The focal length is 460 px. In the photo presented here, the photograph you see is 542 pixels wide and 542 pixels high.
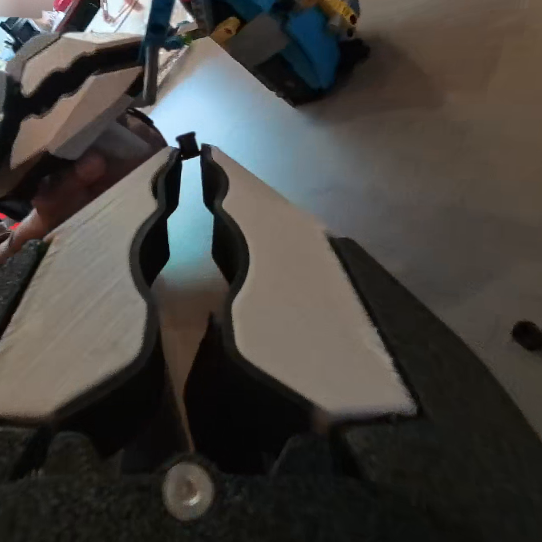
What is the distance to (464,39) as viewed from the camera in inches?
8.97

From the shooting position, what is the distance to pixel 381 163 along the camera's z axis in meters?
0.231

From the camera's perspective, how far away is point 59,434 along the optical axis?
0.062 m

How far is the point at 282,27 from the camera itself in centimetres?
23.7

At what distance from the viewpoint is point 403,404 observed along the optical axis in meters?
0.073

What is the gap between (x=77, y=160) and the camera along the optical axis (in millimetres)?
220

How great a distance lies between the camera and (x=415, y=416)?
2.82 inches

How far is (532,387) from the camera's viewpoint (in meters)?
0.154

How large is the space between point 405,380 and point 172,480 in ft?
0.122

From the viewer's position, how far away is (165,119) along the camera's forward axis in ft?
1.558

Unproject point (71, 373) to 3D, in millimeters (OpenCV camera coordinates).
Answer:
(-30, 15, 68)

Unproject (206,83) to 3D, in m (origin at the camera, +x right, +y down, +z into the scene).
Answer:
(-0.068, -0.195, 0.442)

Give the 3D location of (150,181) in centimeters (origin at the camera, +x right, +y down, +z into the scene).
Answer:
(-3.0, -2.3, 10.8)
